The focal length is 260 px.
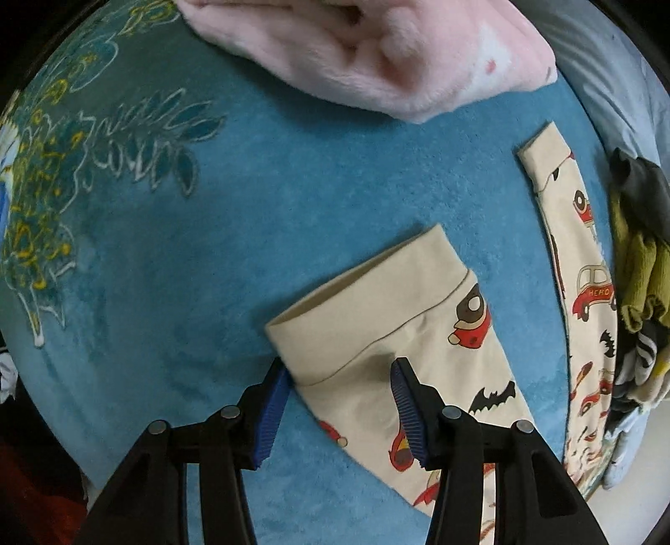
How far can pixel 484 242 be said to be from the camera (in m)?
0.137

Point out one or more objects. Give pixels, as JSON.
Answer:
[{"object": "blanket", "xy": [167, 251]}, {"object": "printed trousers", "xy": [377, 335]}]

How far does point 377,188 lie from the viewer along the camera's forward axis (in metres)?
0.126

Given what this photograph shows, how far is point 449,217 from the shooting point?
133mm

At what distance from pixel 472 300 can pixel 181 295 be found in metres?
0.155

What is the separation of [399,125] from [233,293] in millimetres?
129

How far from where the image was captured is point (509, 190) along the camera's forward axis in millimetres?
138

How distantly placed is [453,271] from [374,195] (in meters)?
0.057

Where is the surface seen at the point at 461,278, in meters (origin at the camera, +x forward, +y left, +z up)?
(0.128, -0.067, 0.007)

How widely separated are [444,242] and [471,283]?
0.027m

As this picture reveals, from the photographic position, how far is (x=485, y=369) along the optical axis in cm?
13.6

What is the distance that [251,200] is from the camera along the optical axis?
0.386 ft

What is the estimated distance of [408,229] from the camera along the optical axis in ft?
0.426

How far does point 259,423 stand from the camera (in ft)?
0.227

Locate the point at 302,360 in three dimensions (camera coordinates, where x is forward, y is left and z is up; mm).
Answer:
(117, 16, -32)
